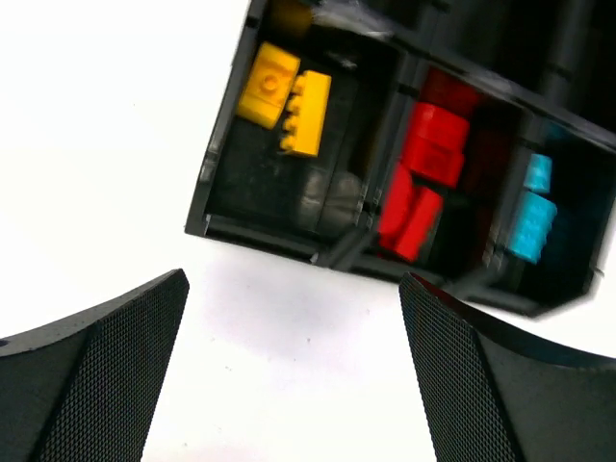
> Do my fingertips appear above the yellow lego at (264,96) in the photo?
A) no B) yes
A) no
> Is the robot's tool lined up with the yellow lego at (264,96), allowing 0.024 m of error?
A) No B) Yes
A) No
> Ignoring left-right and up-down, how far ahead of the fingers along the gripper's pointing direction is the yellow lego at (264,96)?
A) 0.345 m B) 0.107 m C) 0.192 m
C) 0.192 m
